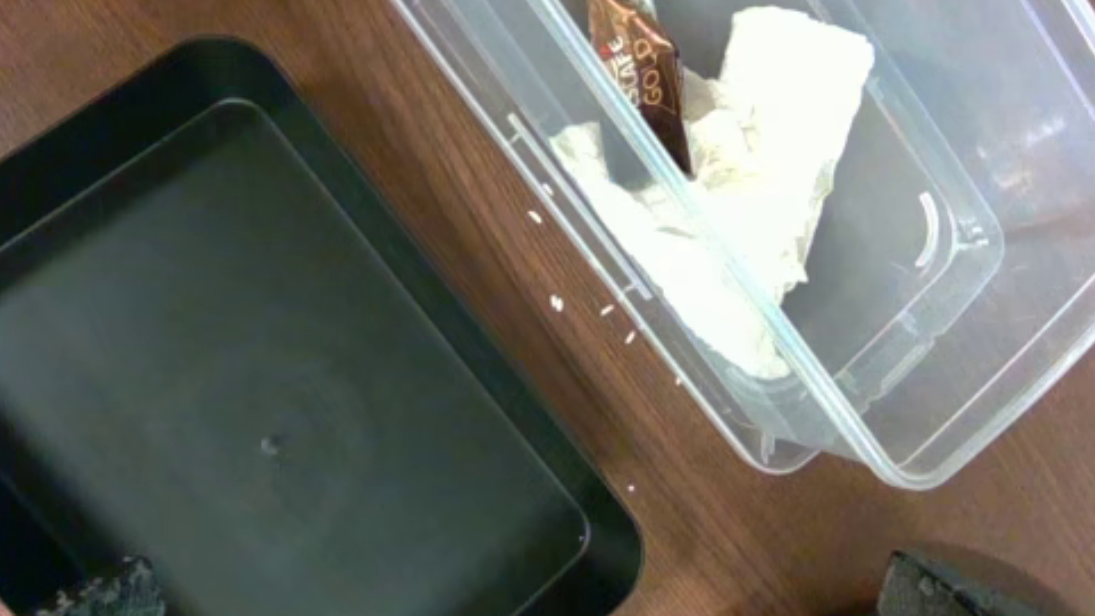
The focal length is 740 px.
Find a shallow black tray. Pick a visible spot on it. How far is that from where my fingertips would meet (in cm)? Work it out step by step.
Where the fingertips would meet: at (519, 595), depth ~ 9.5 cm
Shallow black tray: at (148, 358), depth ~ 29.8 cm
Forward = object depth - fingertip depth = 29.8 - 9.5 = 20.3 cm
Right of the fingertips ~ -15.2 cm
Down from the fingertips ~ -2.4 cm
Distance = sqrt(forward**2 + right**2 + down**2) = sqrt(20.3**2 + (-15.2)**2 + (-2.4)**2) = 25.5 cm
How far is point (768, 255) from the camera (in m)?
0.332
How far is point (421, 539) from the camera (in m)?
0.320
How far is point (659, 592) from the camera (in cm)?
34.4
